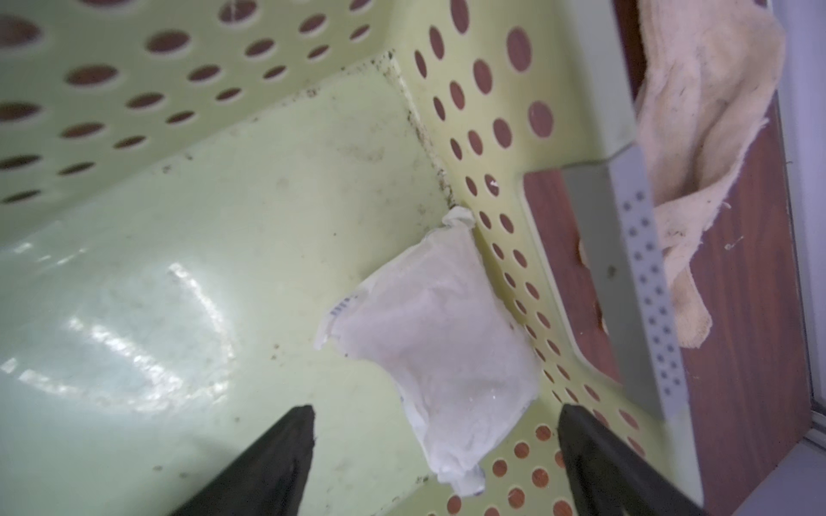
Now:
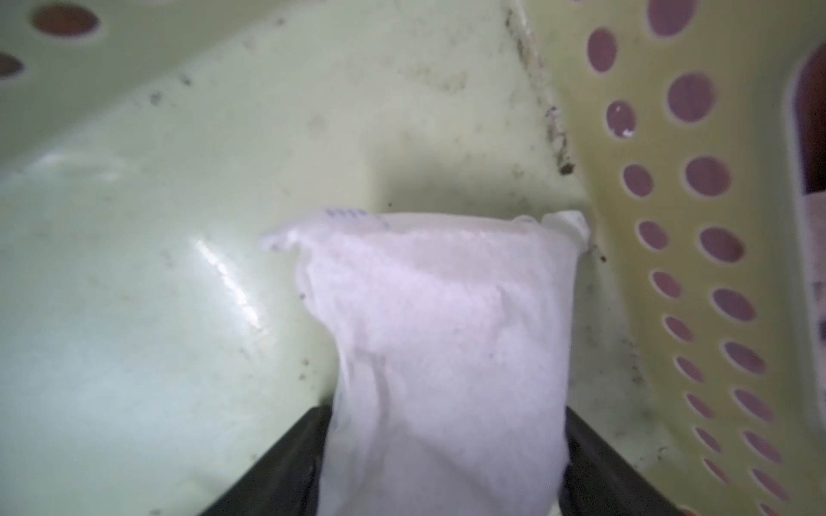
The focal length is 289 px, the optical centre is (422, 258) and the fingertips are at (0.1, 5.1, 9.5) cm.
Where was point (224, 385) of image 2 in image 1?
[215, 366]
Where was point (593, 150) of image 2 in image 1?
[464, 198]
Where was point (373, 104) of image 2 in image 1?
[322, 171]
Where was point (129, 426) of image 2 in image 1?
[136, 403]
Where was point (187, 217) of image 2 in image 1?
[191, 249]
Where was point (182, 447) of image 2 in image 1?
[179, 416]
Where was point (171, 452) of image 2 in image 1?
[170, 420]
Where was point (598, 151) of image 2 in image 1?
[466, 199]
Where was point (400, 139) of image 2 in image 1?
[341, 193]
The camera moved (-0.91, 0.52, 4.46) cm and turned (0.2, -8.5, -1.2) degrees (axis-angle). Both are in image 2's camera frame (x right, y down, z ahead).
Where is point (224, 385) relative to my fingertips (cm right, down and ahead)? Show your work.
In image 1: (215, 366)
Lens distortion: small
With the camera's turn undone = (215, 366) rotated by (-0.2, 8.5, 1.2) degrees = (272, 354)
Shift in x = 272 − 224 = 48 px
Pixels from centre = 272 − 422 = -150 px
Depth = (focal length × move right − pixels from centre × move ahead) ÷ shift = (289 × (-0.91) − (-150) × 4.46) ÷ 48 = (-262.99 − (-669)) ÷ 48 = 406.01 ÷ 48 = 8.5 cm
Right of the camera ≈ -5.8 cm
Down from the camera ≈ 3.5 cm
Offset = (right, down, depth) − fingertips = (-5.8, 3.5, 8.5) − (0.1, 5.1, 9.5) = (-5.9, -1.6, -1.0) cm
Is that point where the fingertips would close? no
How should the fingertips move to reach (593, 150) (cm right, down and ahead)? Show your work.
In image 1: (464, 198)
Lens distortion: small
With the camera's turn undone = (464, 198) rotated by (-0.2, 8.5, 1.2) degrees = (510, 198)
Shift in x = 510 − 593 = -83 px
Pixels from centre = 510 − 422 = 88 px
Depth = (focal length × move right − pixels from centre × move ahead) ÷ shift = (289 × (-0.91) − 88 × 4.46) ÷ (-83) = (-262.99 − 392.48) ÷ (-83) = -655.47 ÷ (-83) = 7.9 cm
Right of the camera ≈ 4.6 cm
Down from the camera ≈ -2.7 cm
Offset = (right, down, depth) − fingertips = (4.6, -2.7, 7.9) − (0.1, 5.1, 9.5) = (4.5, -7.8, -1.6) cm
Is that point where the fingertips would close? no
